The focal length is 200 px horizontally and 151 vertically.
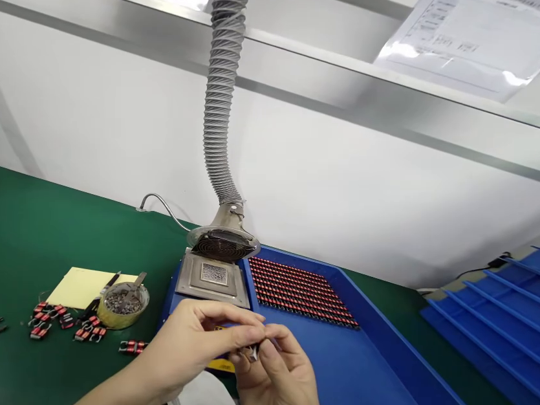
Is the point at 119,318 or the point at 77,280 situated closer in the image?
the point at 119,318

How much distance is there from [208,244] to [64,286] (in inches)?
12.24

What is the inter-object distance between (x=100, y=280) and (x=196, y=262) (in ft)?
0.703

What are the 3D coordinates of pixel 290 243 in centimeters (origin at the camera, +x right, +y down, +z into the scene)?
(7.3, 23.6, 95.3)

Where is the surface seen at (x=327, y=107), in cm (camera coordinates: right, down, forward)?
(14.6, -36.2, 68.2)

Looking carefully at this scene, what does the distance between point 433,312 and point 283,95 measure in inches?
41.19

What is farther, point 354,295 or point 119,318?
point 354,295

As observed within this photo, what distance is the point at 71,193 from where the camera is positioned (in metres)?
0.625

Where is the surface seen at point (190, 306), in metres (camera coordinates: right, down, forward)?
(-0.073, 0.132, 0.176)

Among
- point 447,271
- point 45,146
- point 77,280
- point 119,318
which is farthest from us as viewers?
point 447,271

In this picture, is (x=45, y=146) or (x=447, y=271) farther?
(x=447, y=271)

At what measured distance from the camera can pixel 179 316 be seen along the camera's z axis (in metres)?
0.167

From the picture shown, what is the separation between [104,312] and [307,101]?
0.833 meters

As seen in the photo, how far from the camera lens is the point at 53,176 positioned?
0.591m

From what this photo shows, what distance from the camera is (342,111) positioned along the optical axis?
2.302ft

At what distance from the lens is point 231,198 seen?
0.594m

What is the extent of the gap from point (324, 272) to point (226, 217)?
1.596ft

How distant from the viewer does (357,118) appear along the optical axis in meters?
0.710

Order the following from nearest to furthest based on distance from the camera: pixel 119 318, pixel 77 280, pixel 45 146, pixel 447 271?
1. pixel 119 318
2. pixel 77 280
3. pixel 45 146
4. pixel 447 271

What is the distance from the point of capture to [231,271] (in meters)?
0.452

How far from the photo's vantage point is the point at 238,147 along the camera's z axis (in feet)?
2.273

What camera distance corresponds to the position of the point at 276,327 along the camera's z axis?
20.5 centimetres

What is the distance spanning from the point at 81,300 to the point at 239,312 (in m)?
0.340
